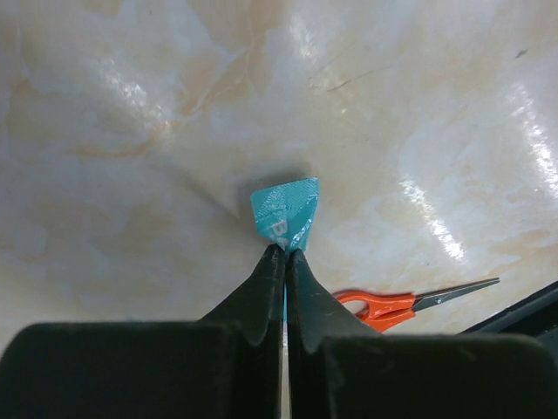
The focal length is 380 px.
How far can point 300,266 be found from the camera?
11.9 cm

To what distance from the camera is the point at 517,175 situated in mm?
149

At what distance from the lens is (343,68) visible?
4.53 inches

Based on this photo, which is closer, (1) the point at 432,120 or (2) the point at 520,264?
(1) the point at 432,120

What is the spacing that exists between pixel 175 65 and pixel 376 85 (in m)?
0.06

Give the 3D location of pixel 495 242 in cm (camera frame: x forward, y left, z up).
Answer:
(17.1, -10.0, -1.5)

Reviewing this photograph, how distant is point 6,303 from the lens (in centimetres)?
15.3

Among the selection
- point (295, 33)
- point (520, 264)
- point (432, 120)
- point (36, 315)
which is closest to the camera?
point (295, 33)

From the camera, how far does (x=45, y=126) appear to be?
114 mm

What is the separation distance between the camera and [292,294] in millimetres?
98

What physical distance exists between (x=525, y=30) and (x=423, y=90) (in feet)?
0.11

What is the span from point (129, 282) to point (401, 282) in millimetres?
122

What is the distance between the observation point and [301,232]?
0.14 metres

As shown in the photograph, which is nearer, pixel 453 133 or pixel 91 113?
pixel 91 113

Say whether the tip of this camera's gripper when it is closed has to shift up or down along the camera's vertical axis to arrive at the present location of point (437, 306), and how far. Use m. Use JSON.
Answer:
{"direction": "down", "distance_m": 0.031}

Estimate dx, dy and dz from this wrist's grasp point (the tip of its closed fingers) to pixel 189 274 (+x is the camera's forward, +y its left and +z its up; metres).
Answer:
(0.008, 0.039, -0.008)

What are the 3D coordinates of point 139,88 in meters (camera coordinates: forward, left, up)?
(0.111, 0.041, 0.036)

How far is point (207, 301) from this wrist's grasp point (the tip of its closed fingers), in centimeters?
4.4

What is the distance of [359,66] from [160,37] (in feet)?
0.19

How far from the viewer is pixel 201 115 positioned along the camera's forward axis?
0.12 metres

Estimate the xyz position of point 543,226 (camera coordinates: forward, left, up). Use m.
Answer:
(0.169, -0.121, -0.008)

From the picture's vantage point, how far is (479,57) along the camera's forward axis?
11.8 centimetres

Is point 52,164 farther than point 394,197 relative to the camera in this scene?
No

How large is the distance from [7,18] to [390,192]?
130mm

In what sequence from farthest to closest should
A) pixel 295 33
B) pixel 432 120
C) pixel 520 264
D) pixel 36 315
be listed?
pixel 520 264 > pixel 36 315 > pixel 432 120 > pixel 295 33

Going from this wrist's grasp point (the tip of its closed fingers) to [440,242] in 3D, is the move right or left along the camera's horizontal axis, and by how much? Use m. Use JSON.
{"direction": "right", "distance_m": 0.070}
